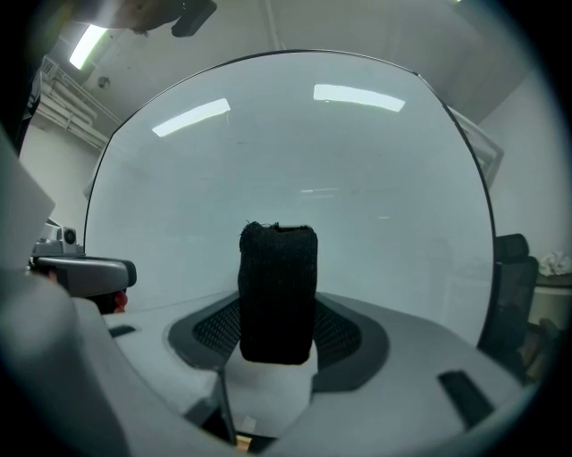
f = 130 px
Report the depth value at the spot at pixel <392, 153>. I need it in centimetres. In this image, the depth of the spot at pixel <392, 153> is roughly 14.3 cm.
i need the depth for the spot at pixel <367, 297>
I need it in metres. The estimated depth of the spot at pixel <367, 297> from the camera is 0.126 m.
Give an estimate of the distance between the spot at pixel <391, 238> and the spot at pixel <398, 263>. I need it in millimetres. Straight-line distance, the spot at pixel <391, 238> to the spot at pixel <398, 263>: 31 mm.
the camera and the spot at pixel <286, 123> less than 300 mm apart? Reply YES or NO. YES
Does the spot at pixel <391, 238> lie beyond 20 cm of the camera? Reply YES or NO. NO
